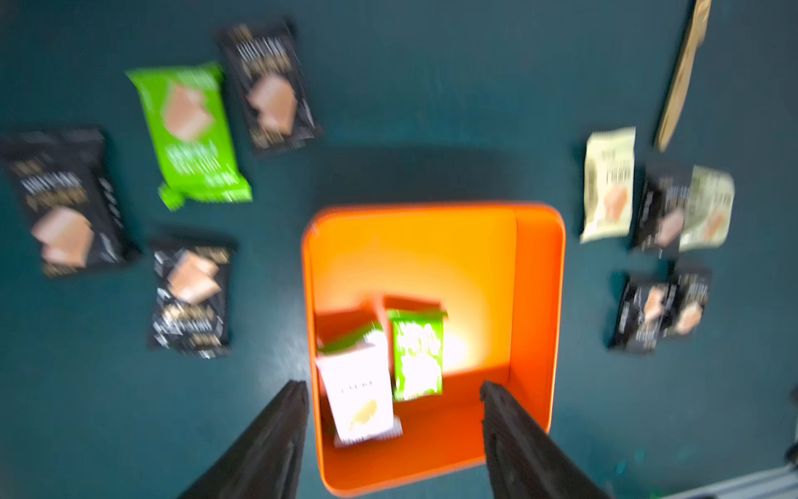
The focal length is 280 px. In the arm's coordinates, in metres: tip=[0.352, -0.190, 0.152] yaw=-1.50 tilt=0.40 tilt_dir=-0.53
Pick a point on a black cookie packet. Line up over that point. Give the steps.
Black cookie packet: pixel (192, 265)
Spot straight below the gripper: (357, 285)
Error right in the picture ~ -0.112 m
Error up in the picture ~ 0.024 m
Picture right, in the arm's axes = (cos(yaw), sin(yaw)) = (cos(-1.50), sin(-1.50)) = (0.071, -0.997)
Picture up, in the arm's axes = (-sin(yaw), cos(yaw)) = (0.997, 0.071)
Move = error right * picture right + error up * picture up = -0.112 * (0.071, -0.997) + 0.024 * (0.997, 0.071) = (0.016, 0.113) m
Goal = tip + move = (0.352, -0.190) + (0.016, 0.113) = (0.368, -0.077) m
Distance to move = sqrt(0.016**2 + 0.113**2) = 0.114 m
Lined up before moving (within 0.02 m)? 0.114 >= 0.02, so no
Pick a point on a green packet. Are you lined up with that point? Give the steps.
Green packet: pixel (181, 92)
Spot straight below the gripper: (357, 285)
Error right in the picture ~ -0.108 m
Error up in the picture ~ 0.128 m
Picture right, in the arm's axes = (cos(yaw), sin(yaw)) = (cos(-1.50), sin(-1.50)) = (0.071, -0.997)
Picture up, in the arm's axes = (-sin(yaw), cos(yaw)) = (0.997, 0.071)
Move = error right * picture right + error up * picture up = -0.108 * (0.071, -0.997) + 0.128 * (0.997, 0.071) = (0.120, 0.117) m
Goal = tip + move = (0.352, -0.190) + (0.120, 0.117) = (0.472, -0.073) m
Distance to move = sqrt(0.120**2 + 0.117**2) = 0.168 m
Lined up (within 0.02 m)? 0.168 >= 0.02, so no
